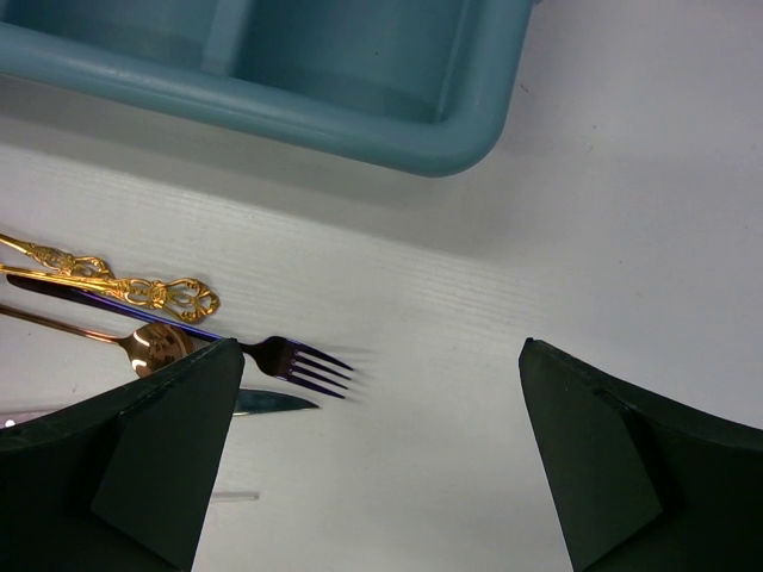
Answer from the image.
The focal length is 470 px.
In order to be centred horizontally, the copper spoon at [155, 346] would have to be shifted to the right.
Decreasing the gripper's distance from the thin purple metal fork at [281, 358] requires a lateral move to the left.
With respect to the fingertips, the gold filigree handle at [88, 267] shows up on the left side of the frame.
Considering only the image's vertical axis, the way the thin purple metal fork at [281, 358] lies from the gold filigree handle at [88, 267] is down.
